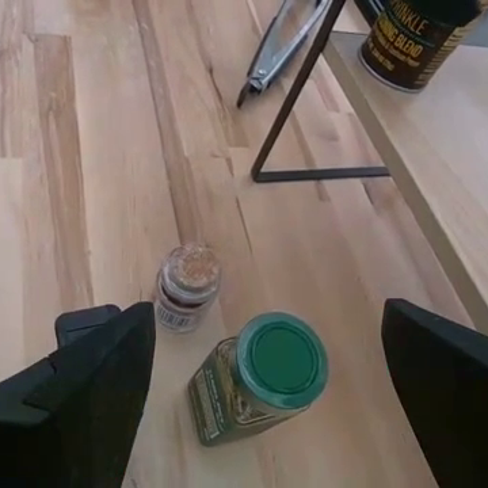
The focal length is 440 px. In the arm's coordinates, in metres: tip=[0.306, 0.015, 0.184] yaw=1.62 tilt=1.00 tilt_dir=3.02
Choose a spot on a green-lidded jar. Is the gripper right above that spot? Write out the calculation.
Green-lidded jar: at (259, 378)
Spot straight below the gripper: (164, 461)
Error right in the image ≈ 0.025 m
Error up in the image ≈ 0.016 m
Image right, in the arm's axes = (cos(yaw), sin(yaw)) = (cos(1.62), sin(1.62)) = (-0.049, 0.999)
Image up, in the arm's axes = (-sin(yaw), cos(yaw)) = (-0.999, -0.049)
Move = error right × image right + error up × image up = 0.025 × (-0.049, 0.999) + 0.016 × (-0.999, -0.049) = (-0.017, 0.024) m
New position = tip + move = (0.306, 0.015) + (-0.017, 0.024) = (0.289, 0.039) m
Distance to move = √((-0.017)² + 0.024²) = 0.029 m
Lined up (within 0.02 m)? 0.029 ≥ 0.02, so no
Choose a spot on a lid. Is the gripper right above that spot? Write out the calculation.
Lid: at (281, 350)
Spot straight below the gripper: (164, 461)
Error right in the image ≈ 0.035 m
Error up in the image ≈ 0.029 m
Image right, in the arm's axes = (cos(yaw), sin(yaw)) = (cos(1.62), sin(1.62)) = (-0.049, 0.999)
Image up, in the arm's axes = (-sin(yaw), cos(yaw)) = (-0.999, -0.049)
Move = error right × image right + error up × image up = 0.035 × (-0.049, 0.999) + 0.029 × (-0.999, -0.049) = (-0.031, 0.034) m
New position = tip + move = (0.306, 0.015) + (-0.031, 0.034) = (0.275, 0.049) m
Distance to move = √((-0.031)² + 0.034²) = 0.046 m
Lined up (within 0.02 m)? 0.046 ≥ 0.02, so no
